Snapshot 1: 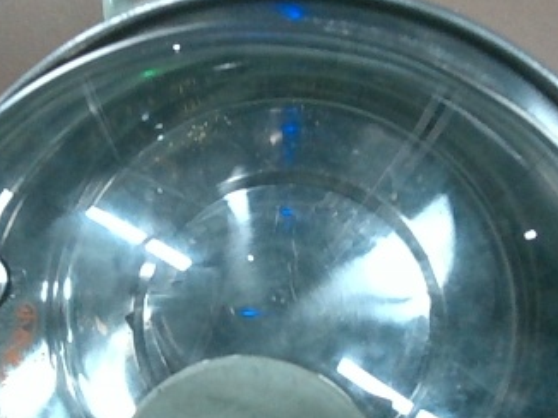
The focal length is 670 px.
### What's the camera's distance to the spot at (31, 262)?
0.202 m

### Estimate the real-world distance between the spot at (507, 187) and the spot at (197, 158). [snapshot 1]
0.093 m

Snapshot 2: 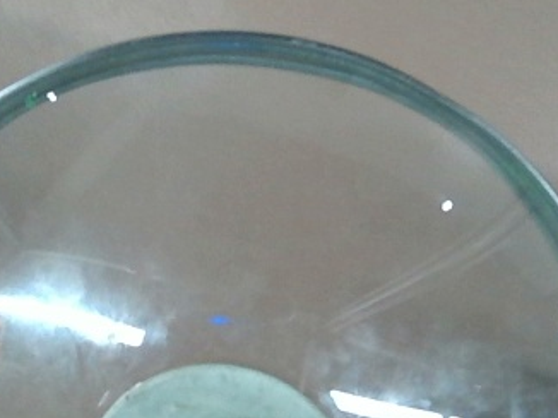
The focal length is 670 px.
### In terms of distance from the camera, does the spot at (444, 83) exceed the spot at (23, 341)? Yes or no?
yes

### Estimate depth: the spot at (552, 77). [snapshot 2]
0.414 m

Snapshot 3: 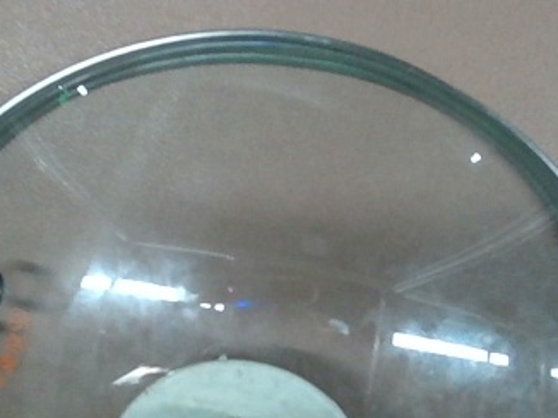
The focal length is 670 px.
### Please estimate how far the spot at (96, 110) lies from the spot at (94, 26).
0.023 m

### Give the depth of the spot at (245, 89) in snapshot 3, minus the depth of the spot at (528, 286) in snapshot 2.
-0.096 m

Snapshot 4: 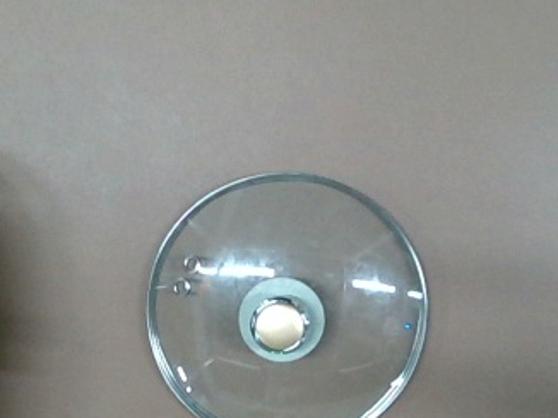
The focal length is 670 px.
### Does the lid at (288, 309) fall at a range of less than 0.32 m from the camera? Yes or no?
no

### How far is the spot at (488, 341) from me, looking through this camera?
0.564 m

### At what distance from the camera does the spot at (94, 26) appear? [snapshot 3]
0.195 m

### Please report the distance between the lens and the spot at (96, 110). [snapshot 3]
0.196 m

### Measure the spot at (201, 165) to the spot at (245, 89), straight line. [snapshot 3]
0.025 m

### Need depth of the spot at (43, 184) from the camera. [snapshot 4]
0.578 m

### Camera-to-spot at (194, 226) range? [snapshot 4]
0.573 m

